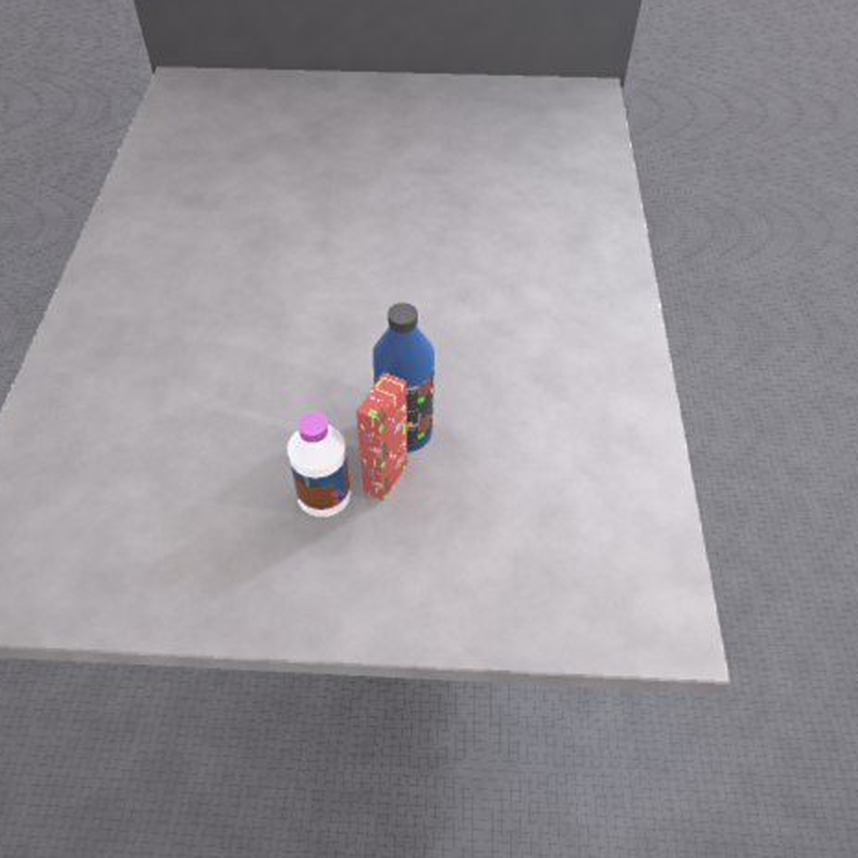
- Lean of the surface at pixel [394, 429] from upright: 0 deg
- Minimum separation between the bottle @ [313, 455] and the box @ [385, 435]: 1.4 centimetres
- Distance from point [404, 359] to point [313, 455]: 13.4 centimetres
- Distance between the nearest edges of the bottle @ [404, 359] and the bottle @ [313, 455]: 6.4 centimetres
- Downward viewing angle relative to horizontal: 53 deg
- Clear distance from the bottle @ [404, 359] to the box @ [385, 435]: 0.9 centimetres
